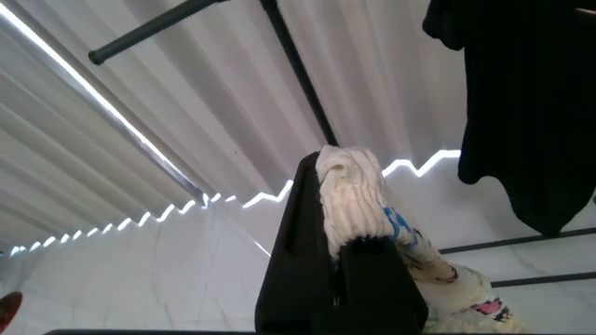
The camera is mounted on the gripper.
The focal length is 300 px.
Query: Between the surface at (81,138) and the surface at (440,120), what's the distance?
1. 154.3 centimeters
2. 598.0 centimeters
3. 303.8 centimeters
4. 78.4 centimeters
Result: 1
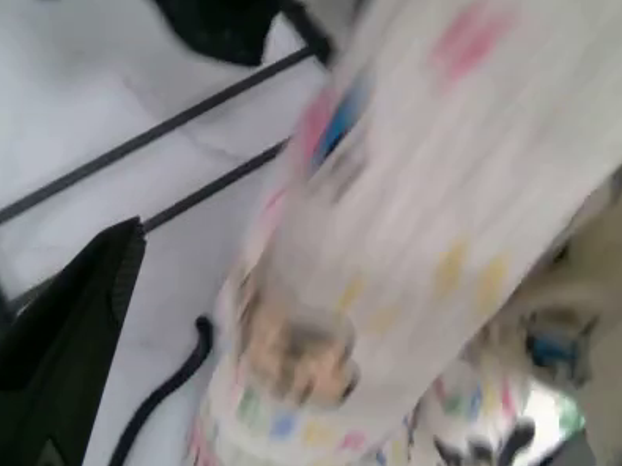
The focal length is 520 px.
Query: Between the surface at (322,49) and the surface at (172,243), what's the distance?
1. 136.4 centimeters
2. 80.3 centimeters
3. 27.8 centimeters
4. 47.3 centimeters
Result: 4
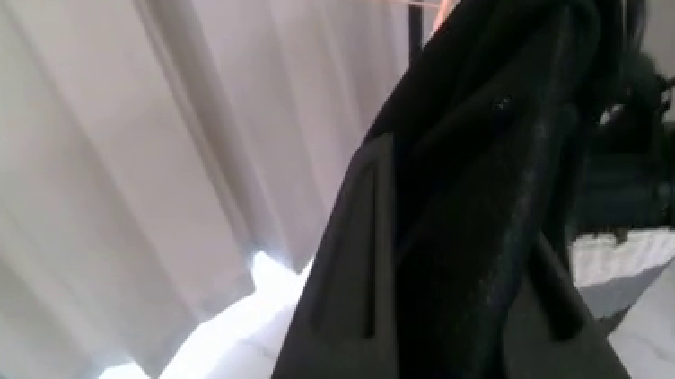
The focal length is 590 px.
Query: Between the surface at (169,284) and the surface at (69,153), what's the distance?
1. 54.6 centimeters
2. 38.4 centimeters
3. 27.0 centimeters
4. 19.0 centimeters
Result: 2
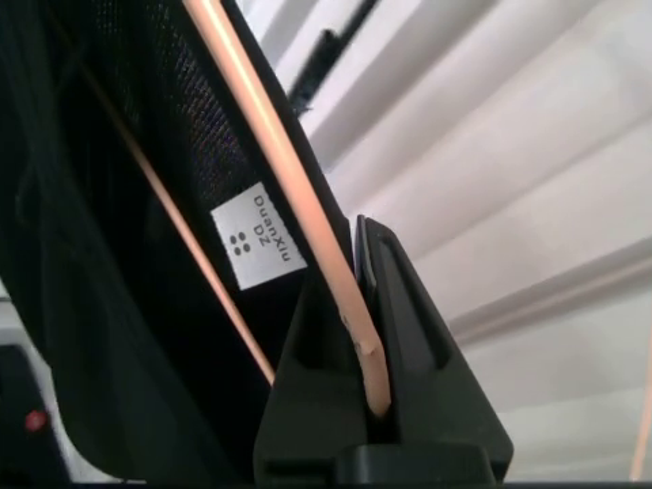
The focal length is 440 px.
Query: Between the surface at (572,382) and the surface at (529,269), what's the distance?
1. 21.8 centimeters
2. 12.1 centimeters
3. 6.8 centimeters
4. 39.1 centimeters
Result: 1
